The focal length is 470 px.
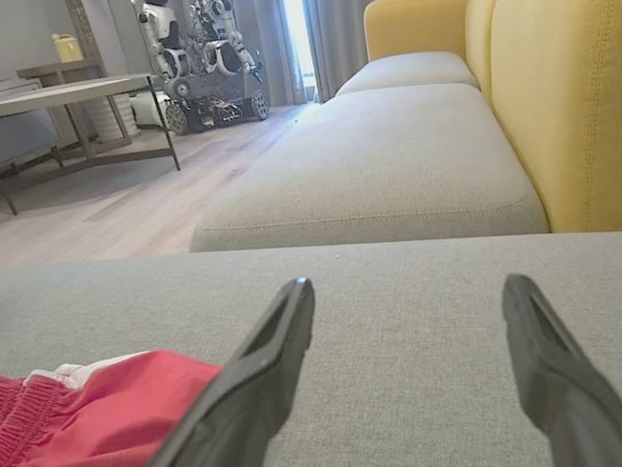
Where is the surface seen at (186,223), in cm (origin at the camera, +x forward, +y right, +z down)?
(183.0, -44.5, -3.4)

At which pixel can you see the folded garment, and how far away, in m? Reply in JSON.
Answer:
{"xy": [39, 436], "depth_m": 0.291}

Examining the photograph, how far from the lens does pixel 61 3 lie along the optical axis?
138.41 inches

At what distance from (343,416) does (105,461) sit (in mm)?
124

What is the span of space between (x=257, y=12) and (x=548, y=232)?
3.625 meters

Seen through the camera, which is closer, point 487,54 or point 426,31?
point 487,54

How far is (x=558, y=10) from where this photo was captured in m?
0.607

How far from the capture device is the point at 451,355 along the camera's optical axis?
0.303m

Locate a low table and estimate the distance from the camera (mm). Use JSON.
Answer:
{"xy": [68, 97], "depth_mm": 2248}

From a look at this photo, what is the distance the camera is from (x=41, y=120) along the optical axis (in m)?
2.863

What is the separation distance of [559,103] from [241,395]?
648 millimetres

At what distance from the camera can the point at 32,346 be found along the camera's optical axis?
440 millimetres

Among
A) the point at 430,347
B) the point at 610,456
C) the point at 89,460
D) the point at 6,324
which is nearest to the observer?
the point at 610,456

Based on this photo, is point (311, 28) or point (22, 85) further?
point (311, 28)

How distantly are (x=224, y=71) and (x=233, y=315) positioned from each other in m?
3.421

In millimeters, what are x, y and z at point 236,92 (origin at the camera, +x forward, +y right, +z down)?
(3593, -519, -1013)

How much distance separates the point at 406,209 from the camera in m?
0.682

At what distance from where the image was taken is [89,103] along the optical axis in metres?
3.267

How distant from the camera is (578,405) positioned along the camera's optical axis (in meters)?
0.067
